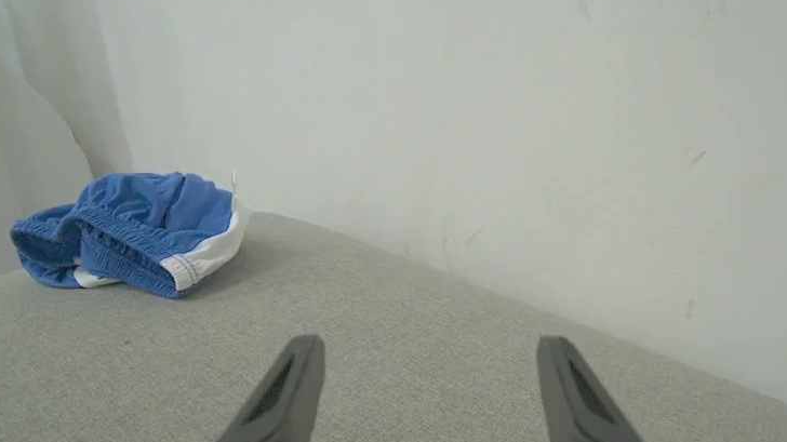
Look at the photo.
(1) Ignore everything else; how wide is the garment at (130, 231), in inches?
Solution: about 3.4in
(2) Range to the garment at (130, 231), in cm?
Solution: about 39.1cm
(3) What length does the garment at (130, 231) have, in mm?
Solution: about 174mm
